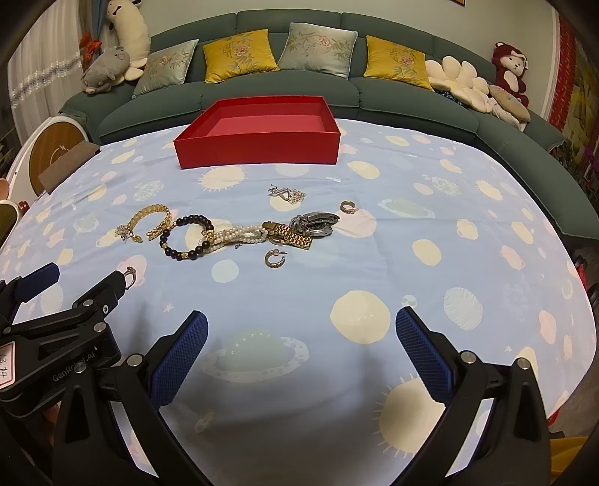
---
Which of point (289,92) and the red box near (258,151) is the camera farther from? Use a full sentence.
From the camera's viewpoint, the farther of point (289,92) and the red box near (258,151) is point (289,92).
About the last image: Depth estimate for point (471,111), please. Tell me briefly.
The camera's distance to point (471,111) comes out to 86.8 cm.
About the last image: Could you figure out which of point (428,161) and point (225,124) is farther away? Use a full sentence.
Checking point (428,161) against point (225,124), the farther from the camera turns out to be point (225,124).
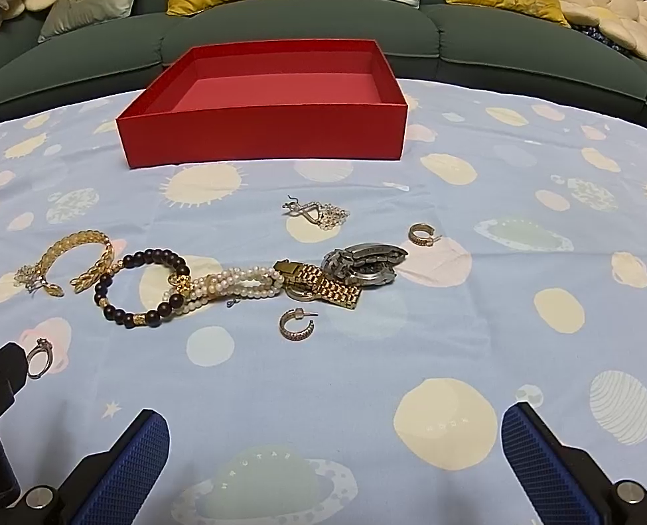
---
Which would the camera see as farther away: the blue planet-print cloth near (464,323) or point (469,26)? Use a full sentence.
Given the blue planet-print cloth near (464,323) and point (469,26), the farther one from the lens is point (469,26).
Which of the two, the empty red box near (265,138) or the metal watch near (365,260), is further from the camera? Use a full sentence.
From the camera's viewpoint, the farther of the empty red box near (265,138) and the metal watch near (365,260) is the empty red box.
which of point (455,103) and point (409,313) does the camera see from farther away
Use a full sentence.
Comparing point (409,313) and point (455,103), the more distant object is point (455,103).
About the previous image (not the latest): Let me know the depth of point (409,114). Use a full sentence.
Judging by eye, point (409,114) is 83.0 cm from the camera.
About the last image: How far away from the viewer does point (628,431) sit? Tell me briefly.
From the lens, point (628,431) is about 15.0 cm away.
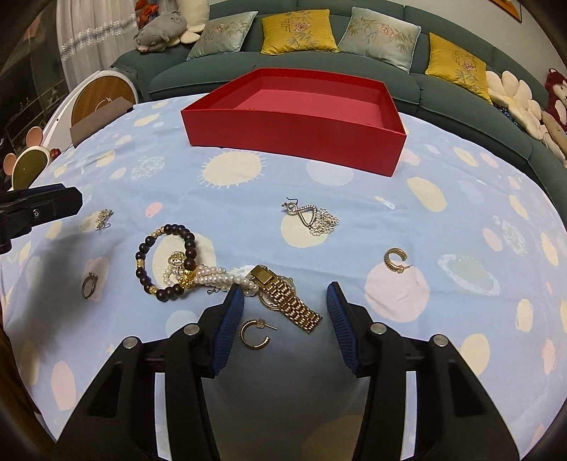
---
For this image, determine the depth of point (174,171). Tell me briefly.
Along the camera's viewing axis, point (174,171) is 21.1 cm out.
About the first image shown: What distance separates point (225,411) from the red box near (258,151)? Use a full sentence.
distance from point (225,411) to the red box near (258,151) is roughly 29.8 cm
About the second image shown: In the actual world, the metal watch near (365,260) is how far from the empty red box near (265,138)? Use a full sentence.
The metal watch near (365,260) and the empty red box near (265,138) are 14.8 cm apart.
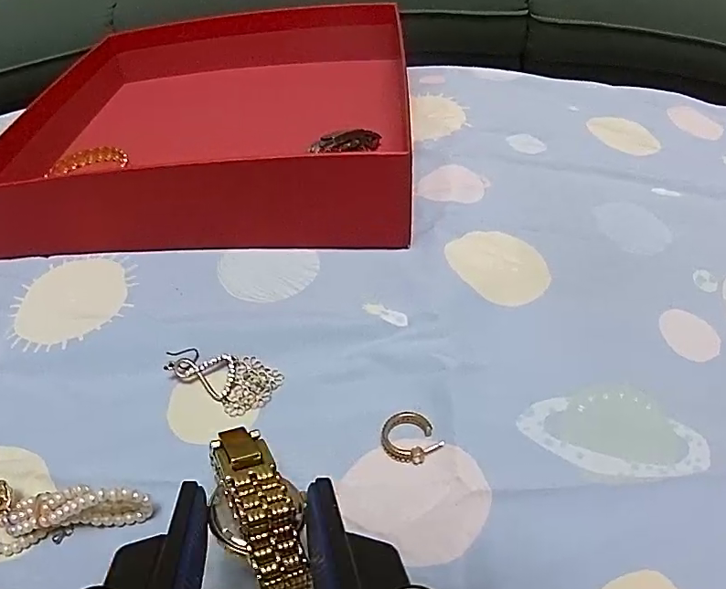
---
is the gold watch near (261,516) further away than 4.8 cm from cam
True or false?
true
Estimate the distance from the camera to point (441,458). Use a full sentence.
The estimated depth of point (441,458) from the camera is 17.6 cm.
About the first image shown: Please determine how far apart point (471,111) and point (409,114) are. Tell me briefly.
The estimated distance from point (409,114) to point (471,111) is 50.9 cm.
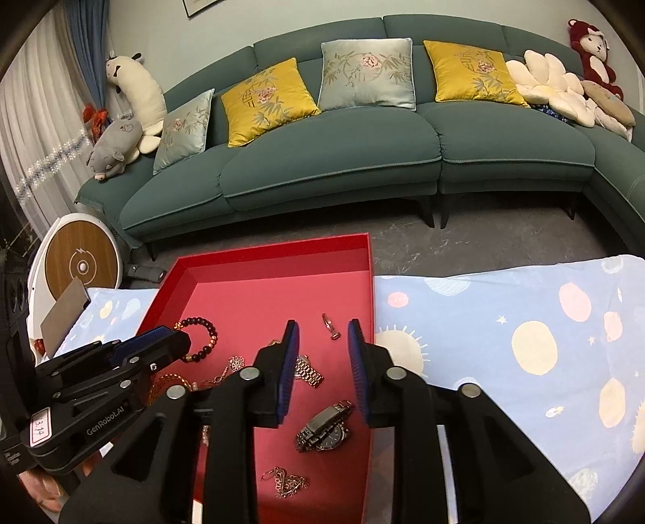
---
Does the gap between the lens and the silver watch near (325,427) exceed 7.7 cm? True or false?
true
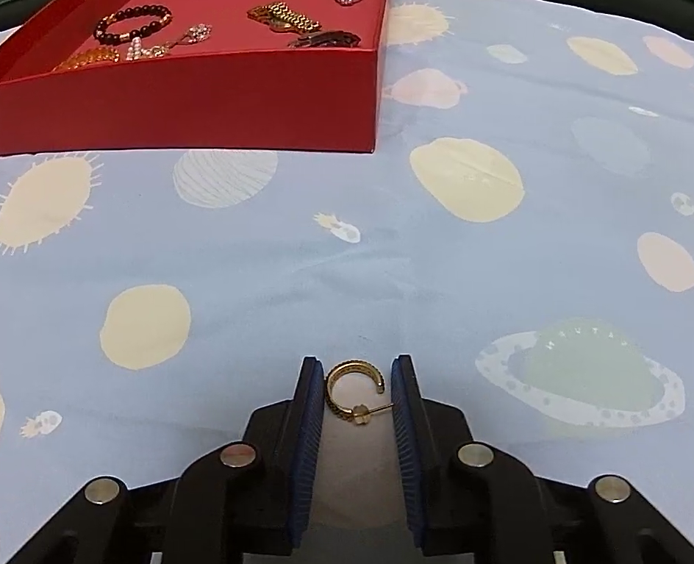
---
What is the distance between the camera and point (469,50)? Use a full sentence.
The estimated depth of point (469,50) from the camera is 23.0 cm.
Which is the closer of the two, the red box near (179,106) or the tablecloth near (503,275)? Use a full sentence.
Of the red box near (179,106) and the tablecloth near (503,275), nearest the camera position is the tablecloth.
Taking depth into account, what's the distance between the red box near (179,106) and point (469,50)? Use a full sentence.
The Euclidean distance from the red box near (179,106) to point (469,50) measures 16.5 cm.
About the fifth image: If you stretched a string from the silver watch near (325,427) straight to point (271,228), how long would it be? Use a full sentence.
Measured in 3D, the distance from the silver watch near (325,427) to point (271,228) is 101.0 cm.
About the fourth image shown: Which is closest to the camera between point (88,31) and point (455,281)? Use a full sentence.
In the depth comparison of point (88,31) and point (455,281), the closer one is point (455,281).
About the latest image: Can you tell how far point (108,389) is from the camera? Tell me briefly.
Point (108,389) lies at roughly 13.0 cm from the camera.
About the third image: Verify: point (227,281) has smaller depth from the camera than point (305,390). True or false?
false
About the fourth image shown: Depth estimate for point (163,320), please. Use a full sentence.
The estimated depth of point (163,320) from the camera is 22.7 cm.
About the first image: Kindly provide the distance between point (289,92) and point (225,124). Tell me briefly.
The distance of point (289,92) from point (225,124) is about 56.7 cm.
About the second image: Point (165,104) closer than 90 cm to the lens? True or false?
true
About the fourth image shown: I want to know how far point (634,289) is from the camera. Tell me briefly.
Point (634,289) has a depth from the camera of 23.0 cm.
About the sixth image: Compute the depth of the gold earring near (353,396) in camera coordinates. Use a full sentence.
Looking through the camera, the gold earring near (353,396) is about 12.8 cm away.
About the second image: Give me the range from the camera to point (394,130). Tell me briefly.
The depth of point (394,130) is 30.9 cm.
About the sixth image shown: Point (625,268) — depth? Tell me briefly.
The image puts point (625,268) at a depth of 14.7 cm.
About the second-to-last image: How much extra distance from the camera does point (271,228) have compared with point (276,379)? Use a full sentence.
The offset in depth of point (271,228) relative to point (276,379) is 101.4 cm.
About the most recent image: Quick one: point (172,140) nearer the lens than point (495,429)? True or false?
false
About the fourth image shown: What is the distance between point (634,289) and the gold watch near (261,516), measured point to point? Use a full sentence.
In the real scene, point (634,289) and the gold watch near (261,516) are separated by 19.2 cm, point to point.
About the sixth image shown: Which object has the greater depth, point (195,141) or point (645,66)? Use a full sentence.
Ranking point (195,141) and point (645,66) by depth, the farther comes out as point (645,66).
